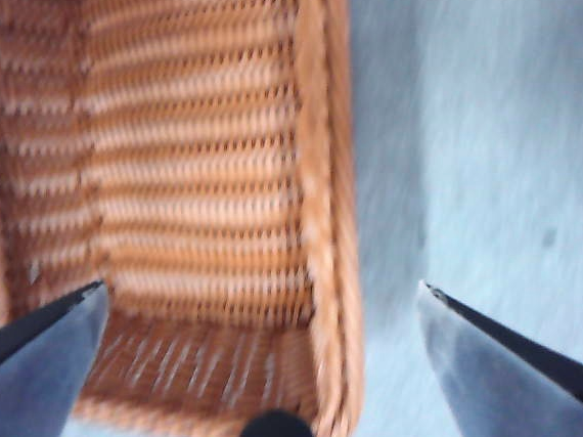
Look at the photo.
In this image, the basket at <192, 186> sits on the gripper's left.
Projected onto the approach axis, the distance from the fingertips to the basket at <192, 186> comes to 14.2 cm.
